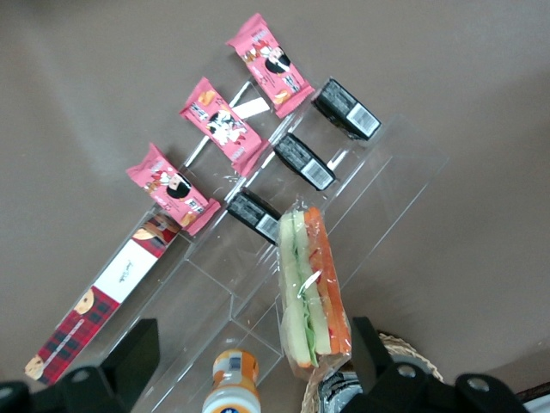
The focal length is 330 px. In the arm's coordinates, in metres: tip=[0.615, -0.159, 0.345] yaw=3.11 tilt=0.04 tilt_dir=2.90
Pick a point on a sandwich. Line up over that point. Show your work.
Sandwich: pixel (311, 293)
Where the gripper would land: (263, 230)
Error right in the image ≈ 0.043 m
Error up in the image ≈ -0.045 m
Image right, in the arm's axes = (cos(yaw), sin(yaw)) = (cos(3.11), sin(3.11)) = (-1.000, 0.032)
Image up, in the arm's axes = (-sin(yaw), cos(yaw)) = (-0.032, -1.000)
Move = error right × image right + error up × image up = 0.043 × (-1.000, 0.032) + (-0.045) × (-0.032, -1.000) = (-0.042, 0.046) m
New position = tip + move = (0.615, -0.159) + (-0.042, 0.046) = (0.573, -0.113) m
Distance to move = √((-0.042)² + 0.046²) = 0.062 m
Lined up before the move (within 0.02 m)? 0.062 ≥ 0.02, so no
